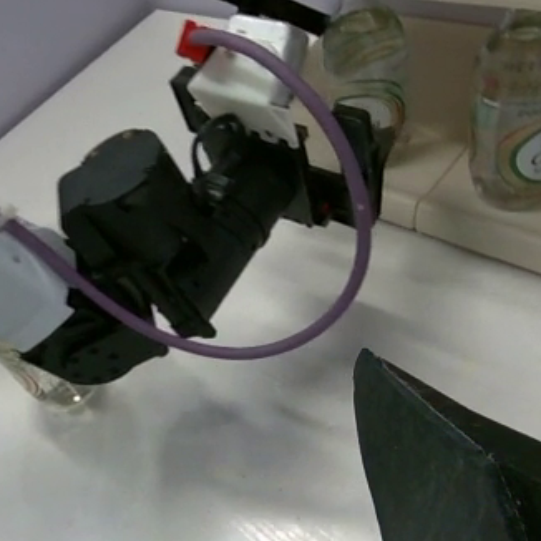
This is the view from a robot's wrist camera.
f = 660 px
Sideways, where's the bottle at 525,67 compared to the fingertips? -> right 21 centimetres
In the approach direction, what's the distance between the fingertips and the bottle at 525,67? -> 29 centimetres
